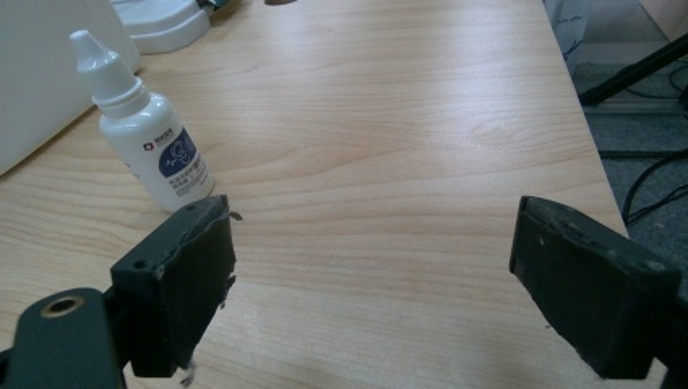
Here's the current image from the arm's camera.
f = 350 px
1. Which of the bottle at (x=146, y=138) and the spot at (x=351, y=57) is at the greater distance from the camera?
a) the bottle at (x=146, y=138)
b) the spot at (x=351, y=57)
b) the spot at (x=351, y=57)
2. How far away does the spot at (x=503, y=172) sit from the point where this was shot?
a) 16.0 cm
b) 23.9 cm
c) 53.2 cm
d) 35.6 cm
a) 16.0 cm
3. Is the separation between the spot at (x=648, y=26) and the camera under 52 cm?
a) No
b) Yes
a) No
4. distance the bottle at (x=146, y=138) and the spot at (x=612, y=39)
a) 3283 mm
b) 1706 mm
b) 1706 mm
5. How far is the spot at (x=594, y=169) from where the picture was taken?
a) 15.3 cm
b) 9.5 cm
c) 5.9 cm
a) 15.3 cm
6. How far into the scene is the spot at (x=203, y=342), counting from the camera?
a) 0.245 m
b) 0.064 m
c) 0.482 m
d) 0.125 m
d) 0.125 m
